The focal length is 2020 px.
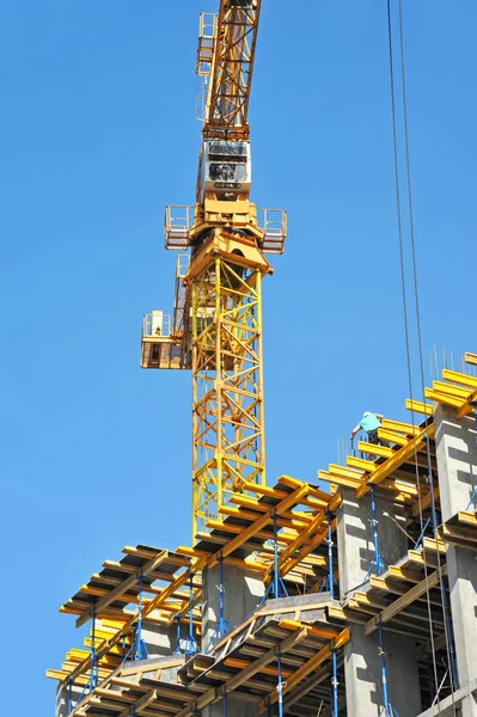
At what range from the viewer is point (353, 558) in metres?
56.5

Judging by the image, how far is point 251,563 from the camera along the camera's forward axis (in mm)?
61938

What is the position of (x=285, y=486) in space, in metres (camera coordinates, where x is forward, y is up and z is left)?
(58.62, -3.73, -1.35)

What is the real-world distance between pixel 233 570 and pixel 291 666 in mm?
5541

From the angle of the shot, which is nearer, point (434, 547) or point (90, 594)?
point (434, 547)

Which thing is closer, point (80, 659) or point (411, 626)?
point (411, 626)

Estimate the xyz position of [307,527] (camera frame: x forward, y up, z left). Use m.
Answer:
(59.66, -5.00, -2.05)

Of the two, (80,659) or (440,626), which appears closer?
(440,626)

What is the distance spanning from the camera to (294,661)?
5672cm

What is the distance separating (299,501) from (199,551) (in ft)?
14.9

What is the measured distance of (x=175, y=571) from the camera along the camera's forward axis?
6372 cm

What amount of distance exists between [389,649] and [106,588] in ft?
42.0

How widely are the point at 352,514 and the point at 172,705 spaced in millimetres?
8597

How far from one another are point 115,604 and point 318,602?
37.3 feet

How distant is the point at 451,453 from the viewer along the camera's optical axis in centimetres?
5322

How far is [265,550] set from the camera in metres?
61.2

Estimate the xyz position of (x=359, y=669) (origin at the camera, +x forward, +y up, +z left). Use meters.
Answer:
(54.56, -8.42, -3.26)

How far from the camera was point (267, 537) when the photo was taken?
60.5 m

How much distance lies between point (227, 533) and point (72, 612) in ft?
24.4

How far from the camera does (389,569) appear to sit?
175 ft

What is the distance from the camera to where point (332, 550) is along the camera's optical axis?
201 feet
